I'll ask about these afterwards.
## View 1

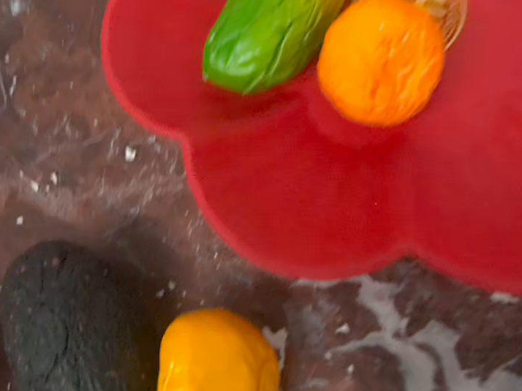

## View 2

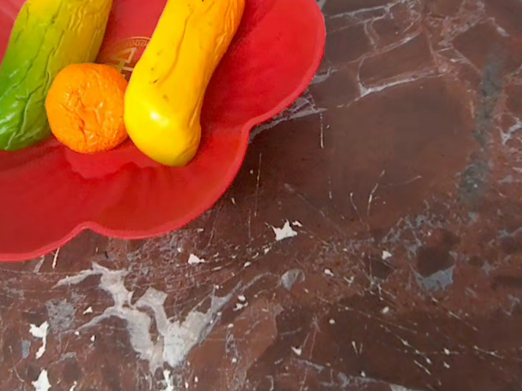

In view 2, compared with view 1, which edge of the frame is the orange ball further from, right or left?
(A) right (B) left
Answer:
A
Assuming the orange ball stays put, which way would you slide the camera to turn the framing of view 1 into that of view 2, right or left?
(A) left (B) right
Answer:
B
